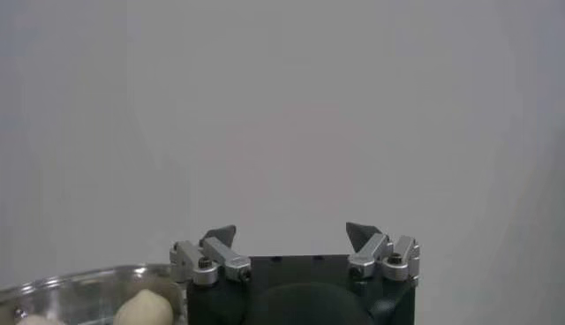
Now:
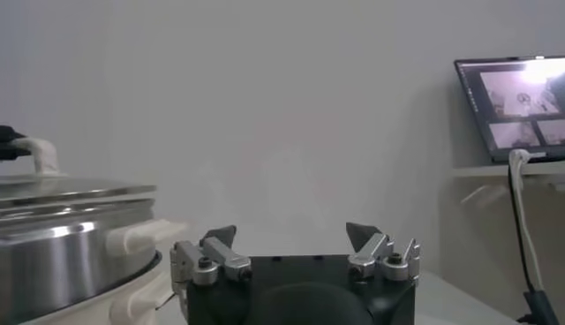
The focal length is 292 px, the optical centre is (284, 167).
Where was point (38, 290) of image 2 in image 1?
out of view
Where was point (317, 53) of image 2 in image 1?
[429, 95]
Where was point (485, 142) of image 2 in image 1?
out of view
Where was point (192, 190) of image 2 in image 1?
[273, 249]
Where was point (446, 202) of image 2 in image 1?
out of view
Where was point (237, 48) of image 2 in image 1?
[329, 92]
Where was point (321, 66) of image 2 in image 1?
[435, 112]
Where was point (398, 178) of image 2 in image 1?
[547, 269]
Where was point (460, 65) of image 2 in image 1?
out of view
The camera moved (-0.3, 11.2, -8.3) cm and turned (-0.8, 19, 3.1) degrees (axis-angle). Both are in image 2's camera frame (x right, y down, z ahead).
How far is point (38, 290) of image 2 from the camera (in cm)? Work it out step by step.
In image 1: out of view, so can't triangulate
Estimated depth ~ 21.6 cm
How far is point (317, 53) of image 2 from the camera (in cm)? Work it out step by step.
In image 1: (429, 95)
Lens distortion: small
With the camera's turn undone = (429, 95) rotated by (0.8, -19, -3.1) degrees = (319, 93)
Disparity in y = 93 - 53 = 40 px
Pixels from centre = 93 - 167 = -74 px
Depth = (focal length * move down - pixels from centre * move ahead) / disparity = (292 * 11.2 - (-74) * (-8.3)) / 40 = (3270.4 - 614.2) / 40 = 2656.2 / 40 = 66.4 cm
